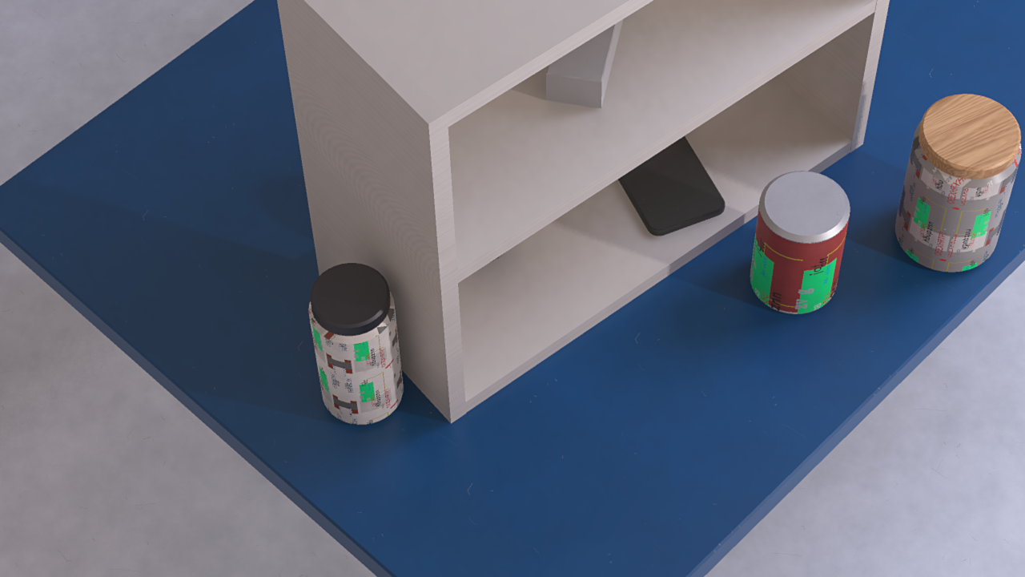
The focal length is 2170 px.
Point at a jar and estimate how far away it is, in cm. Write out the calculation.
Pixel: (958, 183)
Opposite edges: (936, 269), (979, 96)
Span in pixels = sqrt((979 - 936)^2 + (269 - 96)^2) = 178 px
Real span ≈ 15.7 cm
Distance from the camera = focal length * real span / span in pixels = 2170 * 15.7 / 178 = 191.4 cm
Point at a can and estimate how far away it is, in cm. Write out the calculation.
Pixel: (799, 241)
Opposite edges: (791, 313), (809, 171)
Span in pixels = sqrt((809 - 791)^2 + (313 - 171)^2) = 143 px
Real span ≈ 12.5 cm
Distance from the camera = focal length * real span / span in pixels = 2170 * 12.5 / 143 = 189.7 cm
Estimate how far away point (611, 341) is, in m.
1.828
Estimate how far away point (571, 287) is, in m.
1.842
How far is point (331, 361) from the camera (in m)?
1.709
